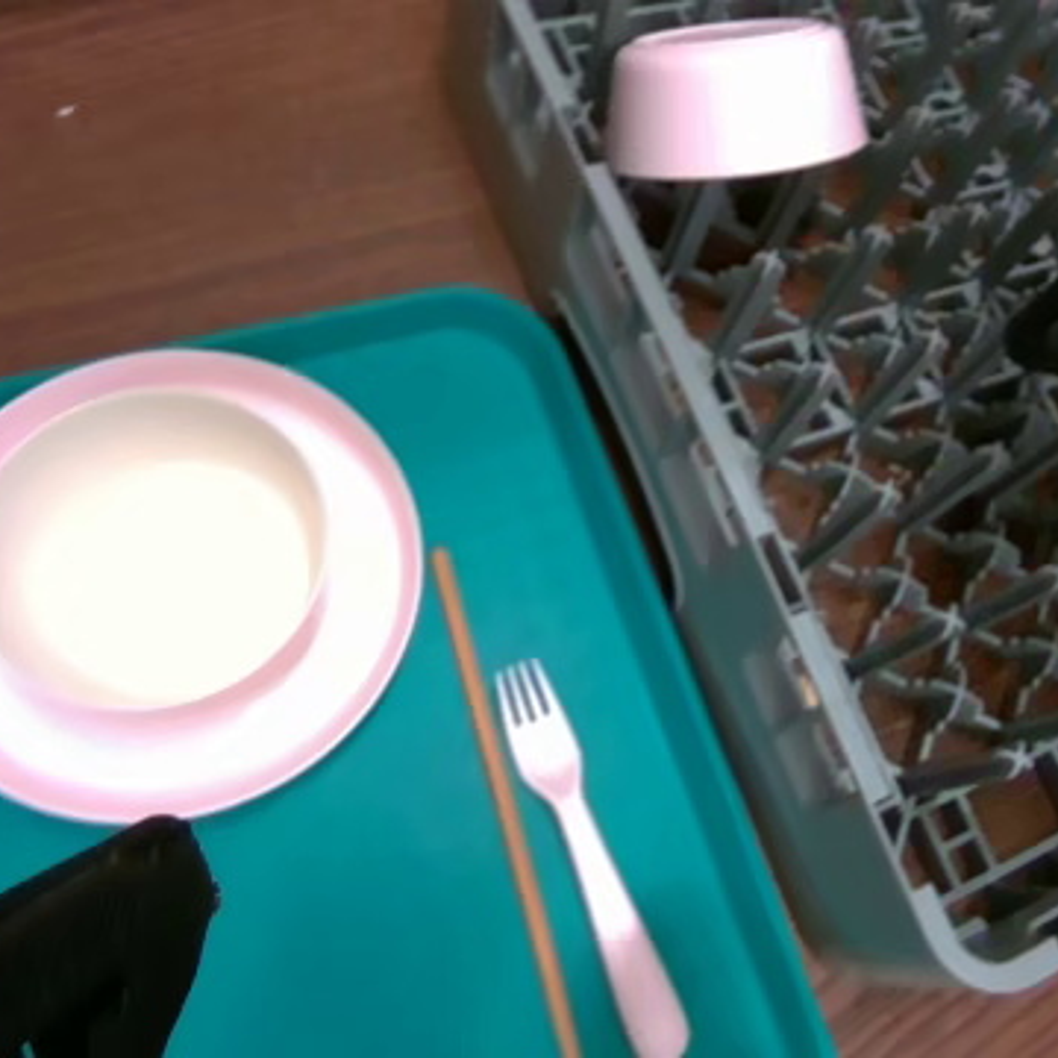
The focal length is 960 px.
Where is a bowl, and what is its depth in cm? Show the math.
Pixel: (142, 556)
Opposite edges: (144, 389), (144, 709)
Apparent span = 709 - 389 = 320 px
Real span ≈ 12.0 cm
Depth = focal length · real span / apparent span = 960 · 12.0 / 320 = 36.0 cm
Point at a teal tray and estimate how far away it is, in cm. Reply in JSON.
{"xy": [371, 941], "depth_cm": 34.8}
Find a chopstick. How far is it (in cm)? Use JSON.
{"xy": [442, 556], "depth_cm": 39.9}
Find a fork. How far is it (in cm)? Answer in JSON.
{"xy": [548, 750], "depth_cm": 37.9}
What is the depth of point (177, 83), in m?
0.45
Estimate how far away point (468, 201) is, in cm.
46.8
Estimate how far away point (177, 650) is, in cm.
36.2
